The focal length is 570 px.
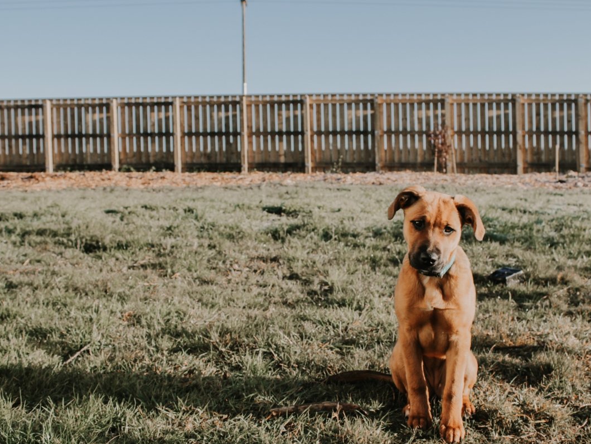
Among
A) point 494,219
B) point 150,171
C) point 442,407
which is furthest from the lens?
point 150,171

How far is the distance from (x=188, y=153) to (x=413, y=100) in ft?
18.7

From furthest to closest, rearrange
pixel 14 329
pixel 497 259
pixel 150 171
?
pixel 150 171
pixel 497 259
pixel 14 329

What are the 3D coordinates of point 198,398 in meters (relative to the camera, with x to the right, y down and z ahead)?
(-0.44, 0.81, 2.63)

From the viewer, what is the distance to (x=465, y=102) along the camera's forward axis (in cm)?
1388

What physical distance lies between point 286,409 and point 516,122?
42.6 feet

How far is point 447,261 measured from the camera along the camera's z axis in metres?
2.32

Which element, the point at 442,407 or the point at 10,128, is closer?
the point at 442,407

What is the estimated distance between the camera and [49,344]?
3249 millimetres

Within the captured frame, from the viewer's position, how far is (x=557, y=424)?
2.47 m

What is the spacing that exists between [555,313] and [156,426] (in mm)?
2816

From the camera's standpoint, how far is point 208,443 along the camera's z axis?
230 centimetres

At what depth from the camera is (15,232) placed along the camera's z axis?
580 centimetres

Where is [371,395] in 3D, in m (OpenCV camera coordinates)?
(0.36, 0.82, 2.72)

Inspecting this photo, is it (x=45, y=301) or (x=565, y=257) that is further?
(x=565, y=257)

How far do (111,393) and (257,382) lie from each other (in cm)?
68

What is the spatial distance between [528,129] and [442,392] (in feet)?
42.2

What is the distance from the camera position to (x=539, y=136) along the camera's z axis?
45.9ft

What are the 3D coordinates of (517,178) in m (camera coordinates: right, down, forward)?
(4.67, -0.91, 12.00)

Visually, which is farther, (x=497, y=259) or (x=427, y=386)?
(x=497, y=259)

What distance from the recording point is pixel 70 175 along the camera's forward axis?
42.7 feet

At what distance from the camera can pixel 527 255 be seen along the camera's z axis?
5.07 meters

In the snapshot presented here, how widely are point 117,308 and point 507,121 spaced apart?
1236cm
